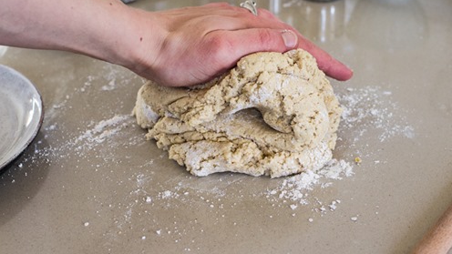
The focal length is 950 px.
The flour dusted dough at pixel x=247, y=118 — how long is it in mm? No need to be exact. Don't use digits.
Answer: One hundred seventy-nine millimetres.
